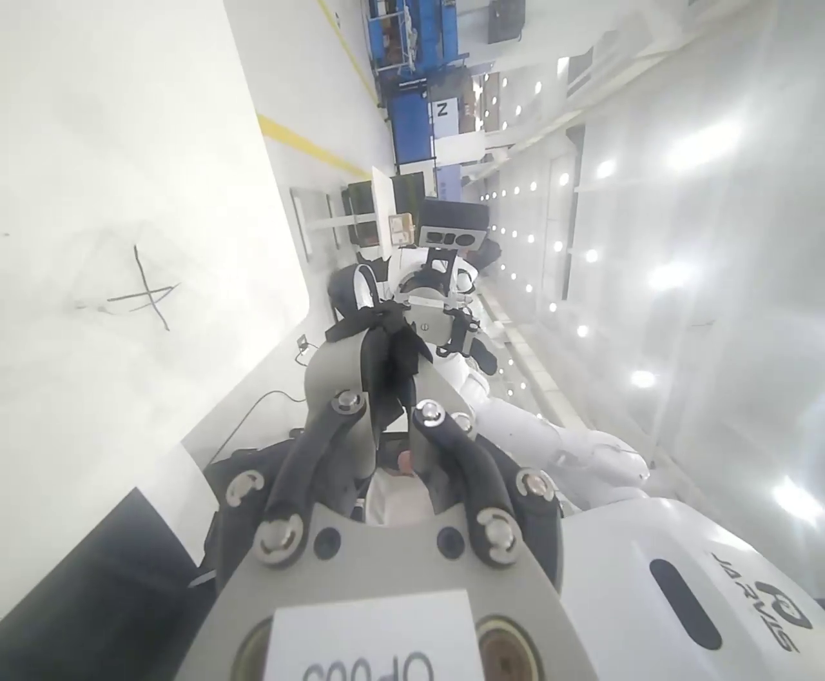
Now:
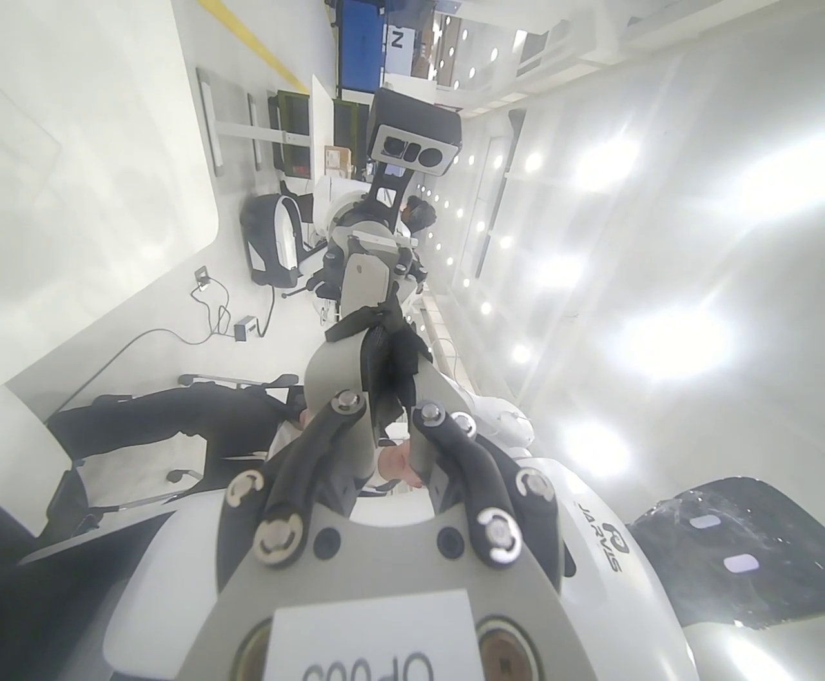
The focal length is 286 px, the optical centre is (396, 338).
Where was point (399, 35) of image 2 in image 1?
[443, 105]
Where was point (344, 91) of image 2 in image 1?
[401, 166]
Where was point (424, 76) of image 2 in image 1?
[472, 129]
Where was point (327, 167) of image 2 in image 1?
[393, 233]
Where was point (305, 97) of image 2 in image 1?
[369, 182]
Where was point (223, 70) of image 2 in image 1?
[308, 183]
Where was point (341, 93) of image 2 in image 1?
[399, 168]
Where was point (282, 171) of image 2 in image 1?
[357, 244]
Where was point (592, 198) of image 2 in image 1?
[693, 185]
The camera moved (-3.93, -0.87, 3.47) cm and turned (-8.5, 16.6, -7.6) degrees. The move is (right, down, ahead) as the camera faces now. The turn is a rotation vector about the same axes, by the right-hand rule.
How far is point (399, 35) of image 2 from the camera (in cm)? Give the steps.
Same point in image 1: (443, 105)
Lens distortion: small
Corrected for the turn = (443, 105) rotated by (8.5, -16.6, 7.6) degrees = (398, 35)
Shift in x = 398 - 399 = -1 px, too small to triangulate
Estimated depth: about 472.0 cm
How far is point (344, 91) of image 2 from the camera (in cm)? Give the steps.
Same point in image 1: (401, 166)
Lens distortion: small
Corrected for the turn = (401, 166) rotated by (8.5, -16.6, 7.6) degrees = (342, 93)
Shift in x = 342 - 344 = -2 px, too small to triangulate
Estimated depth: about 476.6 cm
